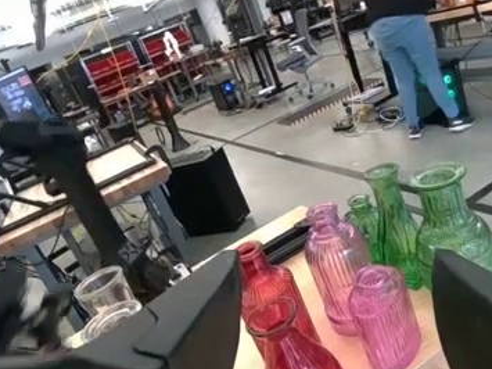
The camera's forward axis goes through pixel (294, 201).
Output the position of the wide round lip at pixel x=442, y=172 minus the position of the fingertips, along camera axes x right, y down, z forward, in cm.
(12.1, -3.9, 28.2)

